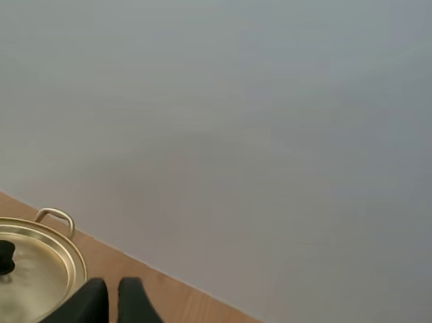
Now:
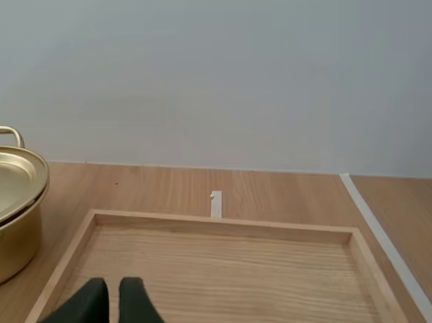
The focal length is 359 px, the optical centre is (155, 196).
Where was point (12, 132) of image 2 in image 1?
[67, 218]
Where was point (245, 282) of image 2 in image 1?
out of view
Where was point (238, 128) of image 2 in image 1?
[266, 284]
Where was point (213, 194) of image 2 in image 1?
out of view
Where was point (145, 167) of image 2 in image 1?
[170, 279]
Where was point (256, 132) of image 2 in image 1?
[281, 294]
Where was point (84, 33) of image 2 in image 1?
[163, 153]
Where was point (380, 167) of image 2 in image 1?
out of view
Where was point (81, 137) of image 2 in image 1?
[124, 229]
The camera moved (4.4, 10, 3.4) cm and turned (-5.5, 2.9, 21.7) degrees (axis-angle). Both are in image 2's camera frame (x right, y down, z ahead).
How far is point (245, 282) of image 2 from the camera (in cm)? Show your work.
In image 1: out of view, so can't triangulate
Estimated depth ≈ 29.7 cm
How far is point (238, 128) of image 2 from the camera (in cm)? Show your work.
In image 1: (266, 284)
Lens distortion: small
With the camera's turn undone = (266, 284) rotated by (5.5, -2.9, -21.7) degrees = (263, 206)
Disparity in y = 206 - 128 = 78 px
Pixels from centre = 206 - 196 = 10 px
Depth = (focal length * move down - pixels from centre * move ahead) / disparity = (359 * 10 - 10 * 3.4) / 78 = (3590 - 34) / 78 = 3556 / 78 = 45.6 cm
